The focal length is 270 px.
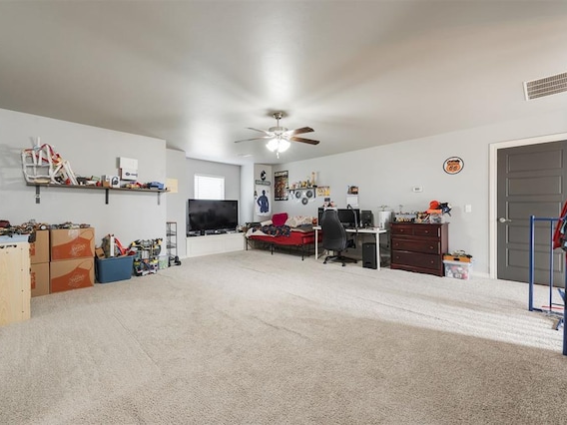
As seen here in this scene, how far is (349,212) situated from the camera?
5.62m

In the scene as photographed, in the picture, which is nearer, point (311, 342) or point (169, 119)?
point (311, 342)

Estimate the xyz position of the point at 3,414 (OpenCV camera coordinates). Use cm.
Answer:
(-145, 105, 139)

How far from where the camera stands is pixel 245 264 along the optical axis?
5224mm

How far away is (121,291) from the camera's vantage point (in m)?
3.49

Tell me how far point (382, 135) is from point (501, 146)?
1.70 metres

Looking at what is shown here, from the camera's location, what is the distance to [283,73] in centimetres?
253

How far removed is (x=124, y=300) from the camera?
314 centimetres

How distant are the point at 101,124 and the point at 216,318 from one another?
3446mm

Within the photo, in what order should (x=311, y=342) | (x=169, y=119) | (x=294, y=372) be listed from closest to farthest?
1. (x=294, y=372)
2. (x=311, y=342)
3. (x=169, y=119)

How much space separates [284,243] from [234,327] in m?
3.78

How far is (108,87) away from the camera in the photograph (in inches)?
111

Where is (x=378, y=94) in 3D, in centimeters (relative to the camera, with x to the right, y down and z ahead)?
(106, -132, 302)

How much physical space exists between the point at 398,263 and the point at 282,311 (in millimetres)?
2770

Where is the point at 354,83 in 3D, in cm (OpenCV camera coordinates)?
(73, -131, 275)

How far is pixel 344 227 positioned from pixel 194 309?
11.5ft

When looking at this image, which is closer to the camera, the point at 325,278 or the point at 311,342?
the point at 311,342

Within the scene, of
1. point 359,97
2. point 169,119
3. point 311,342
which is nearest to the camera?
point 311,342

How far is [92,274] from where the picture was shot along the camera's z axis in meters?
3.71

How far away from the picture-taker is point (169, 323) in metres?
2.51

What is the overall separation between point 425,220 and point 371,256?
107 centimetres

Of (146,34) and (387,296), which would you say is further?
(387,296)

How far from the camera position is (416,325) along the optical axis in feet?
8.13
